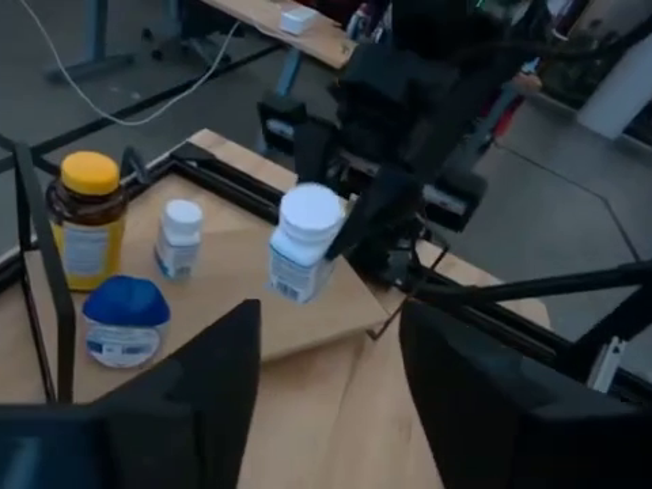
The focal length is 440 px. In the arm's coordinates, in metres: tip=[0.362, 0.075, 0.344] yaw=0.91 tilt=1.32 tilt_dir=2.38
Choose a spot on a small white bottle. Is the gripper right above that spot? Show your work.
Small white bottle: at (182, 238)
Where the gripper would land: below the image
Gap right in the image ≈ -0.062 m
Gap up in the image ≈ 0.311 m
Image right, in the arm's axes = (cos(yaw), sin(yaw)) = (cos(0.91), sin(0.91)) = (0.614, 0.790)
Image up, in the arm's axes = (-sin(yaw), cos(yaw)) = (-0.790, 0.614)
Move = gap right × image right + gap up × image up = -0.062 × (0.614, 0.790) + 0.311 × (-0.790, 0.614) = (-0.284, 0.142) m
New position = tip + move = (0.362, 0.075) + (-0.284, 0.142) = (0.078, 0.217) m
Distance to move = √((-0.284)² + 0.142²) = 0.318 m
Lined up (within 0.02 m)? 0.318 ≥ 0.02, so no
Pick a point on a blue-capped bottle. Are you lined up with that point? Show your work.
Blue-capped bottle: at (125, 319)
Where the gripper would land: below the image
Gap right in the image ≈ -0.082 m
Gap up in the image ≈ 0.180 m
Image right, in the arm's axes = (cos(yaw), sin(yaw)) = (cos(0.91), sin(0.91)) = (0.614, 0.790)
Image up, in the arm's axes = (-sin(yaw), cos(yaw)) = (-0.790, 0.614)
Move = gap right × image right + gap up × image up = -0.082 × (0.614, 0.790) + 0.180 × (-0.790, 0.614) = (-0.193, 0.046) m
New position = tip + move = (0.362, 0.075) + (-0.193, 0.046) = (0.169, 0.121) m
Distance to move = √((-0.193)² + 0.046²) = 0.198 m
Lined up (within 0.02 m)? 0.198 ≥ 0.02, so no
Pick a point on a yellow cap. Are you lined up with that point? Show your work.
Yellow cap: at (90, 173)
Where the gripper would land: below the image
Gap right in the image ≈ -0.152 m
Gap up in the image ≈ 0.280 m
Image right, in the arm's axes = (cos(yaw), sin(yaw)) = (cos(0.91), sin(0.91)) = (0.614, 0.790)
Image up, in the arm's axes = (-sin(yaw), cos(yaw)) = (-0.790, 0.614)
Move = gap right × image right + gap up × image up = -0.152 × (0.614, 0.790) + 0.280 × (-0.790, 0.614) = (-0.315, 0.052) m
New position = tip + move = (0.362, 0.075) + (-0.315, 0.052) = (0.047, 0.127) m
Distance to move = √((-0.315)² + 0.052²) = 0.319 m
Lined up (within 0.02 m)? 0.319 ≥ 0.02, so no
